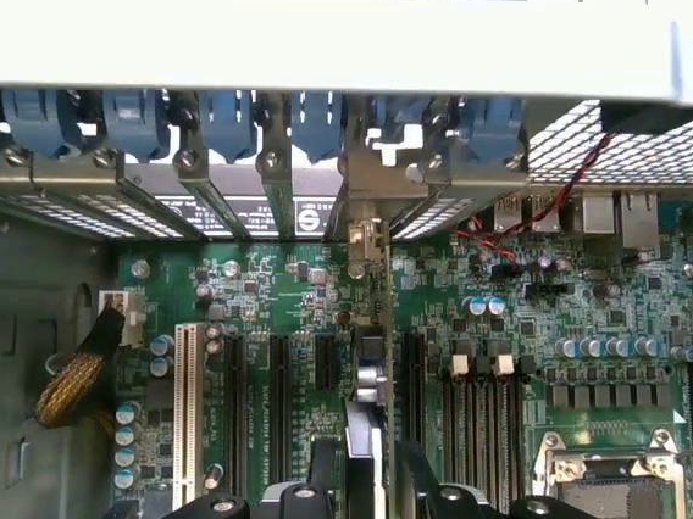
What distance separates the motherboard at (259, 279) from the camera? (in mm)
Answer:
About 225 millimeters
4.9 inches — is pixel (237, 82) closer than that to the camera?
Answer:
Yes
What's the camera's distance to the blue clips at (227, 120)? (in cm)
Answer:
About 10.3 centimeters
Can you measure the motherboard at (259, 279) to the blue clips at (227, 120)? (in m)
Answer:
About 0.129 meters
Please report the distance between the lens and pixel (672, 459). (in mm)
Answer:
About 231 millimeters
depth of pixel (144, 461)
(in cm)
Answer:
About 20.8 centimeters
